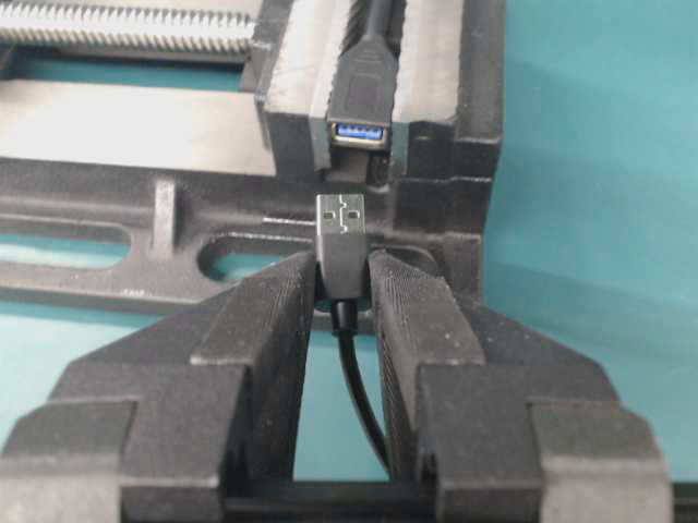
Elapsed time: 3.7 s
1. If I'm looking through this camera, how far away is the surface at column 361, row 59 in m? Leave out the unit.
0.200
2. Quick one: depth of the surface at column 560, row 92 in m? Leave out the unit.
0.271
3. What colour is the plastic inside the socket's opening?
Blue
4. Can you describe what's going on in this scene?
A black gripper is holding a USB plug with its cable trailing back between the fingers. Ahead of it, a USB socket on a cable is clamped in a metal vise, roughly facing the plug. Everything sits on a plain teal surface.
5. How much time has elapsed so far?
So far, 3.7 seconds have elapsed.
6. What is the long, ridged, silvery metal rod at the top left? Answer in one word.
Screw
